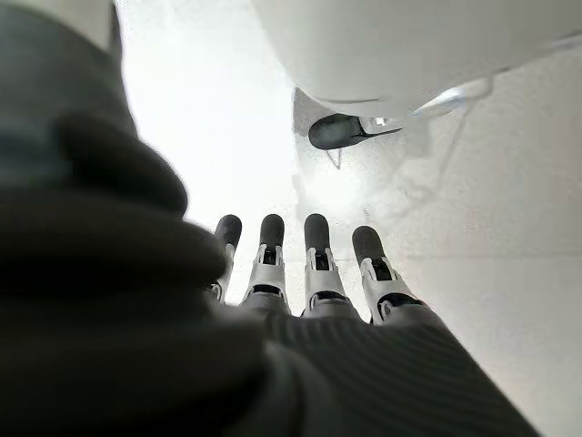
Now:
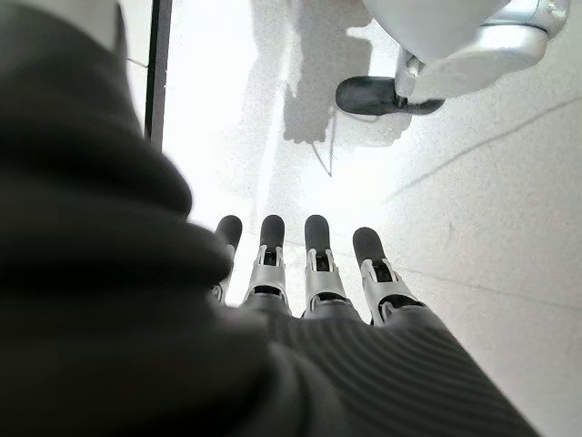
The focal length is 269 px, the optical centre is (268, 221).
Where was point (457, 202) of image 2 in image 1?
[363, 204]
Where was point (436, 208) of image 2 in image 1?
[347, 214]
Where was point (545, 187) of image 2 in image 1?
[434, 171]
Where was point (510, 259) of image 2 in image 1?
[426, 242]
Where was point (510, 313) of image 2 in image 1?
[444, 292]
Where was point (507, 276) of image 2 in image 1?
[429, 259]
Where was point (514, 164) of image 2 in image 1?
[400, 158]
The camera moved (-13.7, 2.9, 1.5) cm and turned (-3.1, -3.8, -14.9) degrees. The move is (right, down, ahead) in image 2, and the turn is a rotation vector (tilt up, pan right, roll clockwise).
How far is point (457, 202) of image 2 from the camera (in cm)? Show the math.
Match in image 1: (363, 204)
Lens distortion: small
Corrected for the turn = (363, 204) rotated by (3.1, 3.8, 14.9) degrees = (387, 217)
Disparity in x = 387 - 457 = -70 px
Pixels from centre = 387 - 268 = 119 px
Depth = (focal length * move right - pixels from centre * move ahead) / disparity = (269 * (-13.7) - 119 * 1.5) / (-70) = (-3685.3 - 178.5) / (-70) = -3863.8 / (-70) = 55.2 cm
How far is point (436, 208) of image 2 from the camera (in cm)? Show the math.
Match in image 1: (347, 214)
Lens distortion: small
Corrected for the turn = (347, 214) rotated by (3.1, 3.8, 14.9) degrees = (368, 223)
Disparity in x = 368 - 436 = -68 px
Pixels from centre = 368 - 268 = 100 px
Depth = (focal length * move right - pixels from centre * move ahead) / disparity = (269 * (-13.7) - 100 * 1.5) / (-68) = (-3685.3 - 150) / (-68) = -3835.3 / (-68) = 56.4 cm
